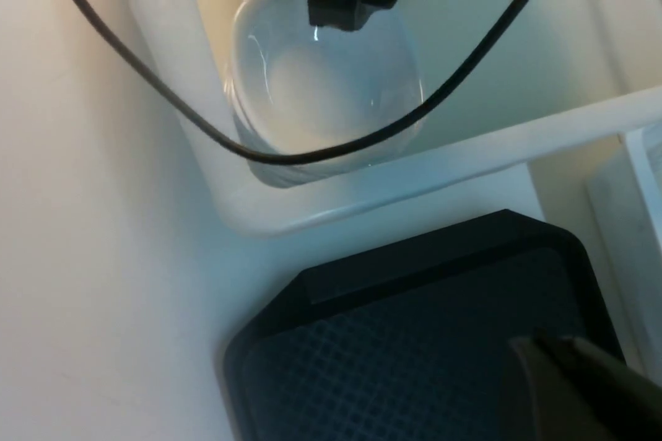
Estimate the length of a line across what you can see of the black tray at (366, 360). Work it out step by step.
Actual size: about 29.9 cm
Edge pixels: (233, 407), (600, 297)
Apparent size = sqrt((600 - 233)^2 + (407 - 297)^2) = 383 px
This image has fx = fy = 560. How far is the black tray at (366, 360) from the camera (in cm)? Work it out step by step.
Depth = focal length * actual size / apparent size = 560 * 29.9 / 383 = 43.7 cm
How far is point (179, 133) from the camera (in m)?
0.410
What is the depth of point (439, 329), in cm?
42.5
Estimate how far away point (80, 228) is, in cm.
38.2
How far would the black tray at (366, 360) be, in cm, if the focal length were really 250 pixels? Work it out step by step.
Depth = focal length * actual size / apparent size = 250 * 29.9 / 383 = 19.5 cm
